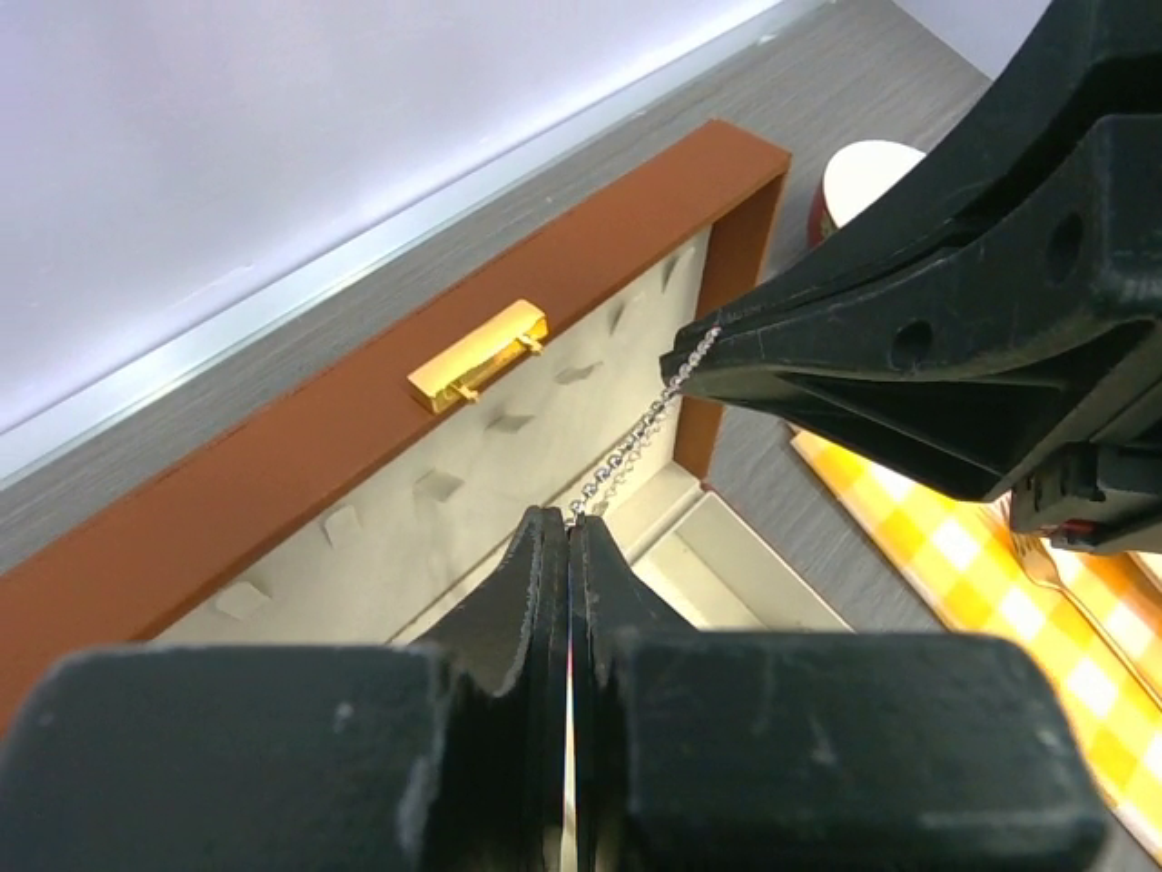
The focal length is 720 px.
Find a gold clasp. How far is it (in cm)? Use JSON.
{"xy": [454, 376], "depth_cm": 14.4}
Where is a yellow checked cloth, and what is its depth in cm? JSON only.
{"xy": [946, 545], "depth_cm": 41.4}
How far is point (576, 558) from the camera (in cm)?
11.3
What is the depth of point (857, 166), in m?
0.465
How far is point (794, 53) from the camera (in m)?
0.589
